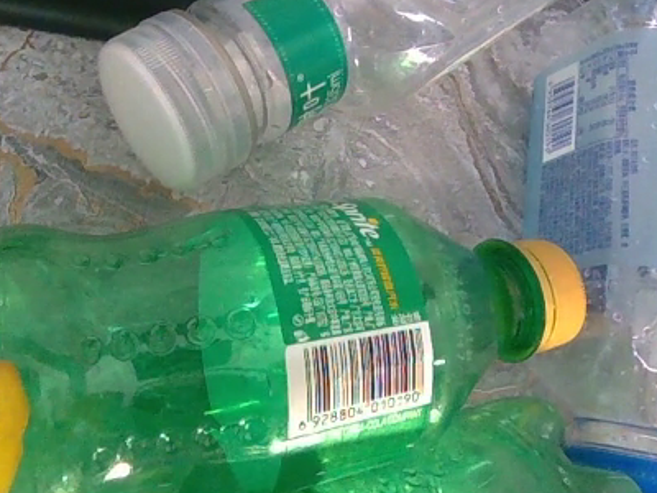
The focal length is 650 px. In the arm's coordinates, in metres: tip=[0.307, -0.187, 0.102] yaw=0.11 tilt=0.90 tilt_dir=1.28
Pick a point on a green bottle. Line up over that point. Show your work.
Green bottle: at (234, 357)
Going straight down, the gripper lands at: (284, 396)
Gap right in the picture ≈ -0.009 m
Gap up in the picture ≈ 0.006 m
Picture right, in the arm's axes = (cos(yaw), sin(yaw)) = (cos(0.11), sin(0.11)) = (0.994, 0.110)
Picture up, in the arm's axes = (-sin(yaw), cos(yaw)) = (-0.110, 0.994)
Move = gap right * picture right + gap up * picture up = -0.009 * (0.994, 0.110) + 0.006 * (-0.110, 0.994) = (-0.010, 0.005) m
Goal = tip + move = (0.307, -0.187) + (-0.010, 0.005) = (0.297, -0.182) m
Length of the move = sqrt((-0.010)^2 + 0.005^2) = 0.011 m
Already lined up (within 0.02 m)? 0.011 < 0.02, so yes
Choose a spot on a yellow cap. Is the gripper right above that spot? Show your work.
Yellow cap: at (559, 275)
Going straight down, the gripper lands at: (284, 396)
Gap right in the picture ≈ 0.081 m
Gap up in the picture ≈ 0.029 m
Picture right, in the arm's axes = (cos(yaw), sin(yaw)) = (cos(0.11), sin(0.11)) = (0.994, 0.110)
Picture up, in the arm's axes = (-sin(yaw), cos(yaw)) = (-0.110, 0.994)
Move = gap right * picture right + gap up * picture up = 0.081 * (0.994, 0.110) + 0.029 * (-0.110, 0.994) = (0.077, 0.038) m
Goal = tip + move = (0.307, -0.187) + (0.077, 0.038) = (0.384, -0.149) m
Length of the move = sqrt(0.077^2 + 0.038^2) = 0.086 m
Lined up (within 0.02 m)? 0.086 >= 0.02, so no
